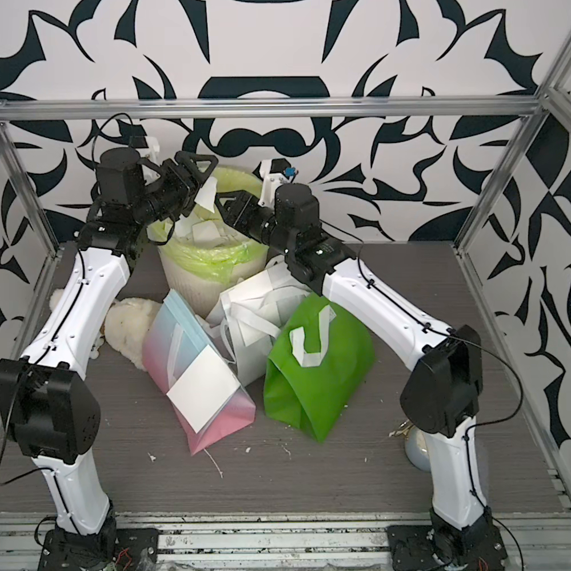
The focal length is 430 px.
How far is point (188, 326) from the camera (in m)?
0.79
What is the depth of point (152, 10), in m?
0.83
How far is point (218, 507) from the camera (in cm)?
80.5
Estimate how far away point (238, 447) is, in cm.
87.4
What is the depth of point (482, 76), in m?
0.92
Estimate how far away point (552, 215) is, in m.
0.94
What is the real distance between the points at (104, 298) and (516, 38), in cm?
95.3
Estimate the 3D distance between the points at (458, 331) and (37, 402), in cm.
52.4
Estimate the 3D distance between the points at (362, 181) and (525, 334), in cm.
53.7
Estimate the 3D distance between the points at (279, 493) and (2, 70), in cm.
102.5
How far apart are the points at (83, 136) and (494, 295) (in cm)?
113.3
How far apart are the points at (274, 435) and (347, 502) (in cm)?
18.0
